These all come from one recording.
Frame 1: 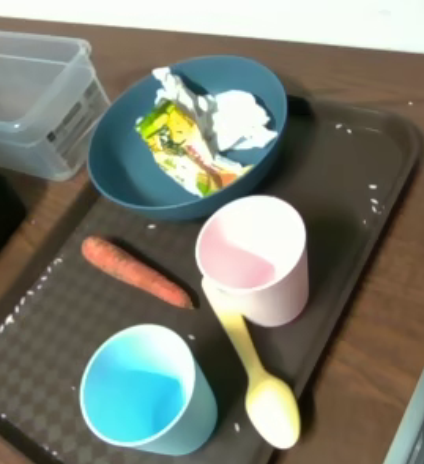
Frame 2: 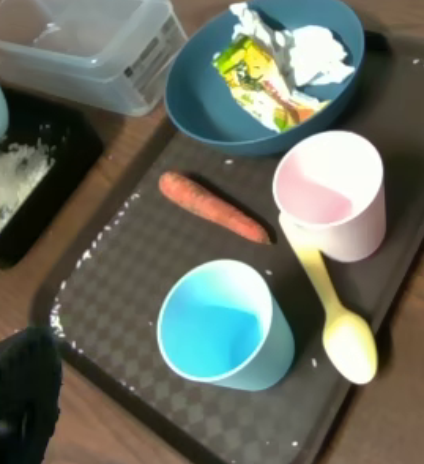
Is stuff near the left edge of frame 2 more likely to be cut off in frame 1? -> yes
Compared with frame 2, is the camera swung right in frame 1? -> yes
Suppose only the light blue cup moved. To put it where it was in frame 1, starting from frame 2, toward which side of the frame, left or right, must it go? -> left
